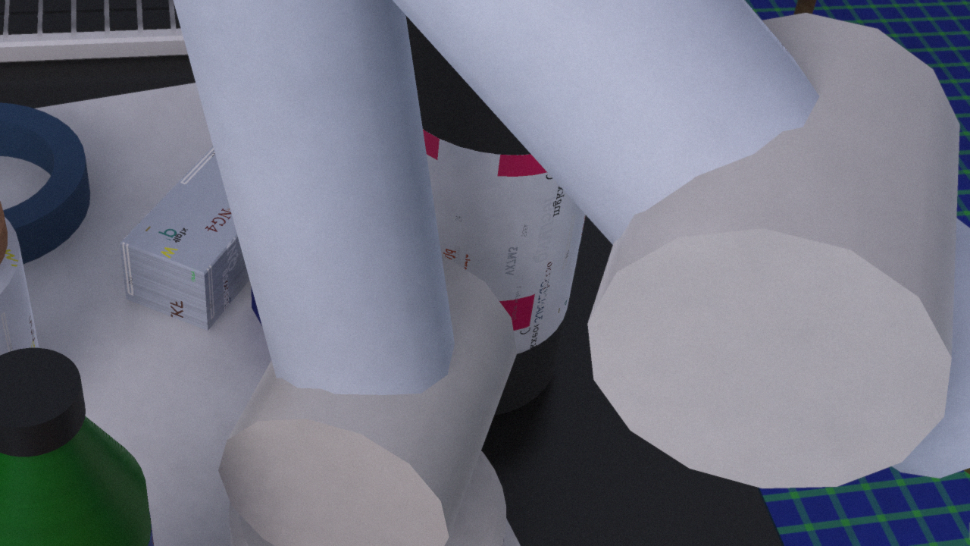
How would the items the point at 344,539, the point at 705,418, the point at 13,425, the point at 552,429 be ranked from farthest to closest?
the point at 552,429, the point at 344,539, the point at 13,425, the point at 705,418

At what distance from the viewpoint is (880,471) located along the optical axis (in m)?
1.580

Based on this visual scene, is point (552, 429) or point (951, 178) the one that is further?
point (552, 429)

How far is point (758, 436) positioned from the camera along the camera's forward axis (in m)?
0.333

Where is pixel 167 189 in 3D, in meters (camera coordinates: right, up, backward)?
(-0.168, 0.044, -0.716)

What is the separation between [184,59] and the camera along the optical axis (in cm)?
80.5

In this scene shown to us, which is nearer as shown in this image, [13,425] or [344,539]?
[13,425]

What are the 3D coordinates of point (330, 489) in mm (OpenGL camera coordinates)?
(-53, -74, -464)

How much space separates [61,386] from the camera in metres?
0.384

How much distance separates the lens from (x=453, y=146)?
0.518 metres

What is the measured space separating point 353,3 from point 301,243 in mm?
80

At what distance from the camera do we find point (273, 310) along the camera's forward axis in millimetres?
437

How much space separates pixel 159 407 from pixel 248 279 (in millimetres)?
89

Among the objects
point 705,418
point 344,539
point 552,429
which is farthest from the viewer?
point 552,429

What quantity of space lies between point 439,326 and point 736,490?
0.215 meters

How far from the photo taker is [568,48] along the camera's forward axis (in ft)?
1.016

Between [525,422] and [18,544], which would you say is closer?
[18,544]

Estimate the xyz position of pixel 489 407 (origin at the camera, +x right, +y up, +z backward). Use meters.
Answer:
(0.002, -0.050, -0.498)

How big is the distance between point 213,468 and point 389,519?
14.9 centimetres

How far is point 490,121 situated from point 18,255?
0.204 m

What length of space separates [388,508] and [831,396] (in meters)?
0.191

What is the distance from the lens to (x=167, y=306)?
2.116 ft

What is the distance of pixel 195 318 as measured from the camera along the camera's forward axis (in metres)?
0.642
